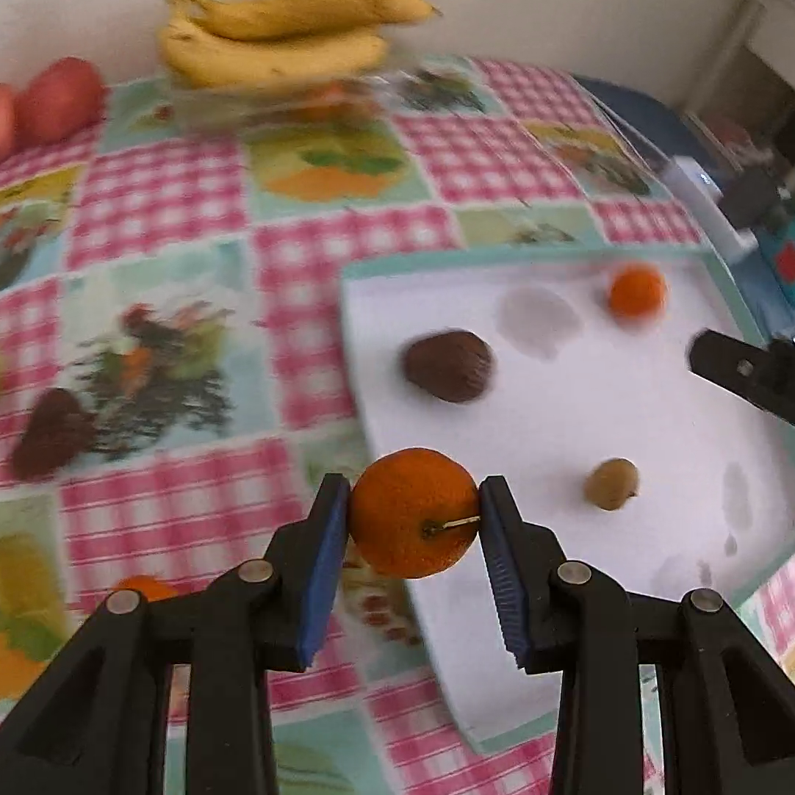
Width-wise, the dark brown fruit at pixel [449, 367] comes in at 4 centimeters.
The vector from the white tray at pixel [548, 409] to the small tan fruit at pixel [610, 484] has a length of 5 centimeters.
From the small orange fruit at pixel [410, 512] to the blurred orange fruit at pixel [638, 292] it is 22 centimeters.
From where the picture was taken, the small tan fruit at pixel [610, 484] is about 20 centimeters away.
Between the dark brown fruit at pixel [449, 367] and the small orange fruit at pixel [410, 512], the one closer to the camera is the small orange fruit.
